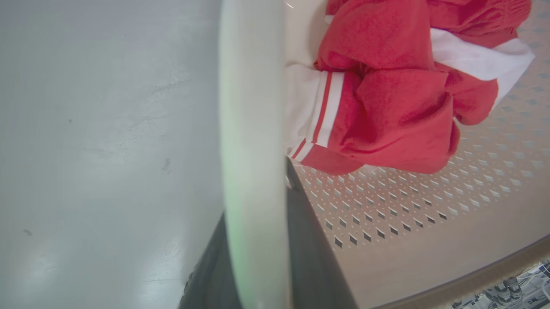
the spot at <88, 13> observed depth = 20 centimeters
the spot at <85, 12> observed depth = 20 centimeters
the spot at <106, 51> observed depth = 22 centimeters
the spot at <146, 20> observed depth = 21 centimeters
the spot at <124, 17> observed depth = 21 centimeters
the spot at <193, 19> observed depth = 22 centimeters
